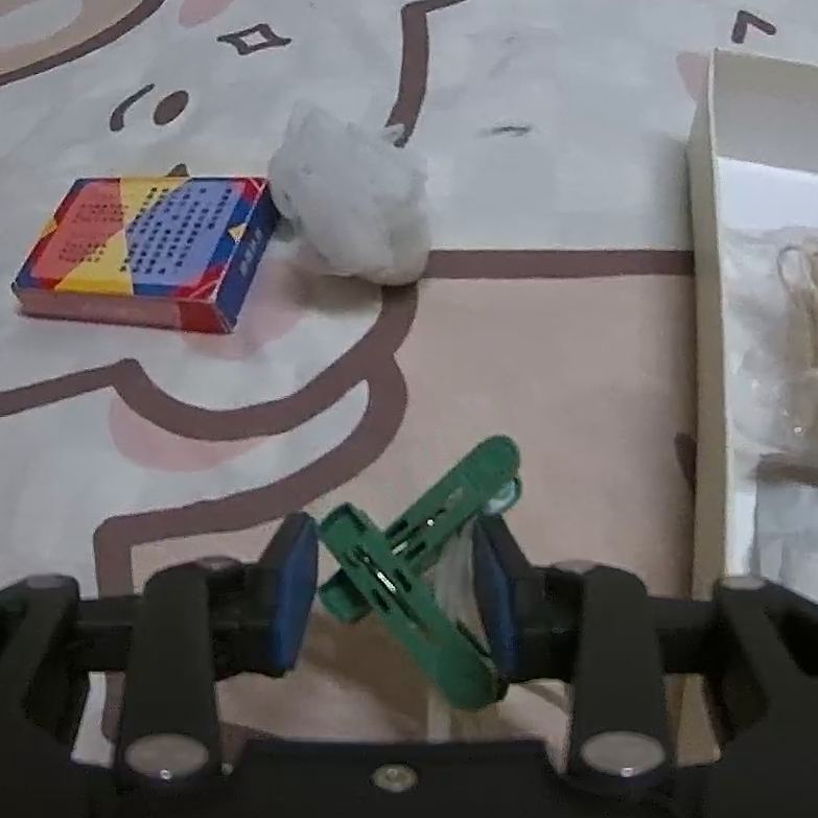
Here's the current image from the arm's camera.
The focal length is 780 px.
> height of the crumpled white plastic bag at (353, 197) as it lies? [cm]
I'd say 4.9 cm.
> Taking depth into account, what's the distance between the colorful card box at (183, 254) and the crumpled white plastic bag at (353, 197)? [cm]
Roughly 6.7 cm.
